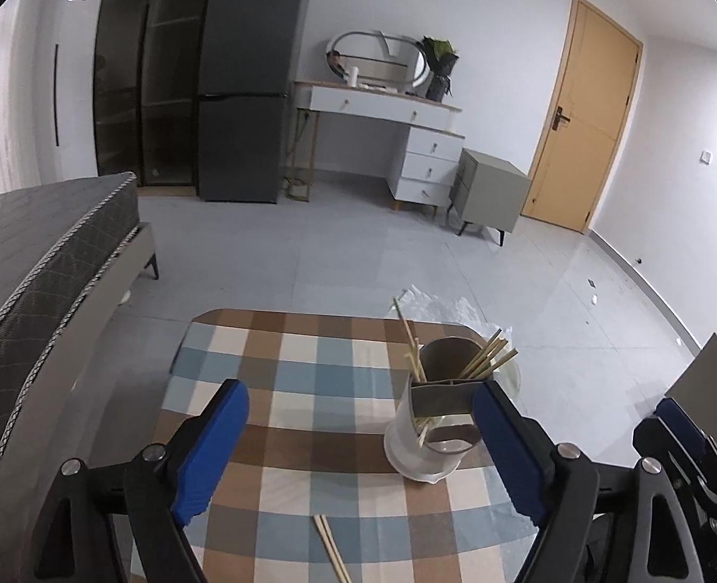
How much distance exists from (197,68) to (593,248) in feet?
10.823

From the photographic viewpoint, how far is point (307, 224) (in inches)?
65.55

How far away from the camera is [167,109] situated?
142.1 cm

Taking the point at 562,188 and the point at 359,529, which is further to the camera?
the point at 562,188

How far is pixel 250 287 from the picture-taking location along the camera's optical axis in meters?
1.196

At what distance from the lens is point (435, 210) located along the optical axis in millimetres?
2089

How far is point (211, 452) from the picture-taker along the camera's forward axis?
0.079m

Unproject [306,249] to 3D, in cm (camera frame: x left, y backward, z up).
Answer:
(23.9, -147.6, 19.1)

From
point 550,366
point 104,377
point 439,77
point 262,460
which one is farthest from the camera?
point 439,77

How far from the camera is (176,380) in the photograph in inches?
17.42

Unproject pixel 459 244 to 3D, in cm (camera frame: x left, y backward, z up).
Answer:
(-57.8, -180.2, 27.2)

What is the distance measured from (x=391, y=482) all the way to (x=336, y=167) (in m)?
2.194

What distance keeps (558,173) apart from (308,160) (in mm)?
2051

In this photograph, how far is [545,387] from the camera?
101.4 cm

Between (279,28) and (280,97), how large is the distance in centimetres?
38.8

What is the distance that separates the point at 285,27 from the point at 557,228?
2.639 meters

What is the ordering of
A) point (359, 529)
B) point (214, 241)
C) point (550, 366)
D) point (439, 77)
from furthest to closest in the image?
point (439, 77) → point (214, 241) → point (550, 366) → point (359, 529)

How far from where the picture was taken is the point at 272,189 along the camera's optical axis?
1758 mm

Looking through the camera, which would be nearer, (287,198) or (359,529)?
(359,529)

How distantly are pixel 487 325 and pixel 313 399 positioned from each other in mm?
942

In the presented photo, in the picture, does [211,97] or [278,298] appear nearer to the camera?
[278,298]

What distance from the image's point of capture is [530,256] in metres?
1.889

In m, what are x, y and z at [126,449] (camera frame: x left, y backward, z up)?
(0.595, -0.602, -0.395)
